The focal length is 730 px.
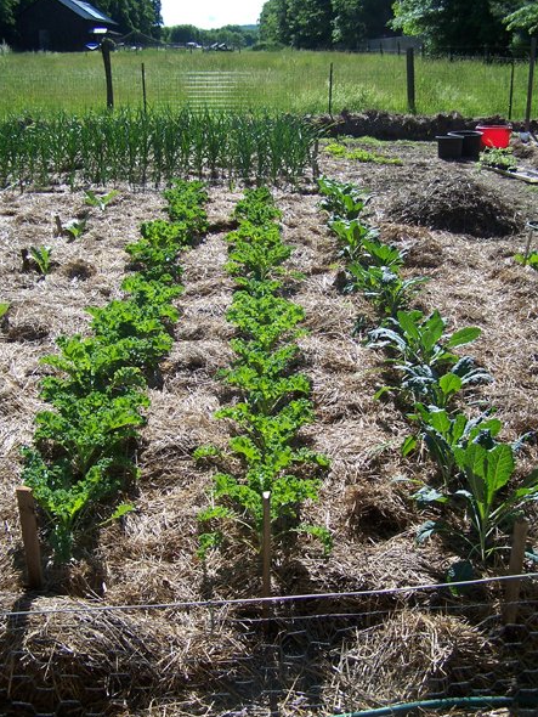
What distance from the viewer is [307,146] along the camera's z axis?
8574mm

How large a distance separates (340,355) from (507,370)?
2.99 feet

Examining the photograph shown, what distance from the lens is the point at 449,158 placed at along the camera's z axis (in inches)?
409

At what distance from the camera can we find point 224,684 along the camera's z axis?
2.27 m

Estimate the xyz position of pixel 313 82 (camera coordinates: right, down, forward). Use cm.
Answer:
(96, -591, 1557)

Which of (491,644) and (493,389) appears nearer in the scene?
(491,644)

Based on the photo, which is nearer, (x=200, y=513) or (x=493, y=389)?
(x=200, y=513)

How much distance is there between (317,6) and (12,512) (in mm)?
53909

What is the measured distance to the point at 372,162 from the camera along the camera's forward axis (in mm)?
9942

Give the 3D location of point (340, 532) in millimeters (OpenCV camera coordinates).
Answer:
(272, 662, 2767)

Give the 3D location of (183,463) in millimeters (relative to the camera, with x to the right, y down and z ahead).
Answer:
(-375, 464, 3213)

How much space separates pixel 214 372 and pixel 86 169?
523 centimetres

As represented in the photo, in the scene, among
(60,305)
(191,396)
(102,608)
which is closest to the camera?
(102,608)

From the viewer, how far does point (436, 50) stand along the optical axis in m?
29.8

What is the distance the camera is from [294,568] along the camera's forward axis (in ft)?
8.53

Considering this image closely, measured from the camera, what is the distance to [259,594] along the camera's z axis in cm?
252

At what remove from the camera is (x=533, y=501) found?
2875 mm

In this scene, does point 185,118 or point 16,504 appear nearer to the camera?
point 16,504

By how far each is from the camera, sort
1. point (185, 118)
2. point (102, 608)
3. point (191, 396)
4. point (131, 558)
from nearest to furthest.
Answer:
point (102, 608) → point (131, 558) → point (191, 396) → point (185, 118)

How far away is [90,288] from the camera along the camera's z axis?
5.25m

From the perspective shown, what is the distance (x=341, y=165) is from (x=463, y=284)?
5010mm

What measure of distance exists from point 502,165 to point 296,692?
8.58 metres

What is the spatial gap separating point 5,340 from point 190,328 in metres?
1.12
